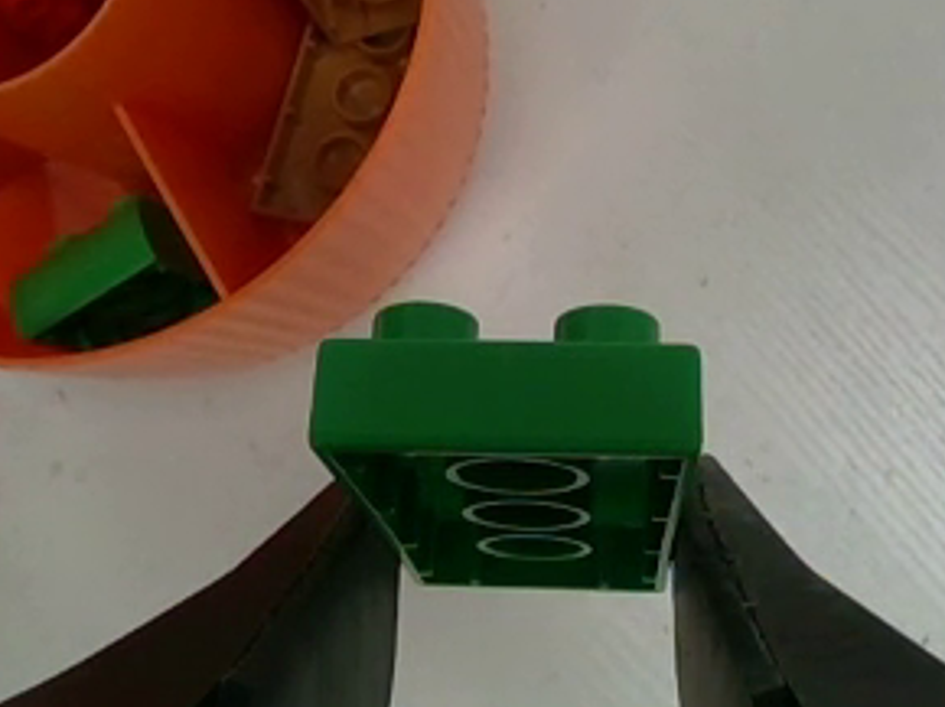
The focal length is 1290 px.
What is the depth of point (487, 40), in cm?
29.6
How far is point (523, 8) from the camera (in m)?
0.325
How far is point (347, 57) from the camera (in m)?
0.275
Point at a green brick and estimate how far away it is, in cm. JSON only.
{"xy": [523, 444], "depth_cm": 10.5}
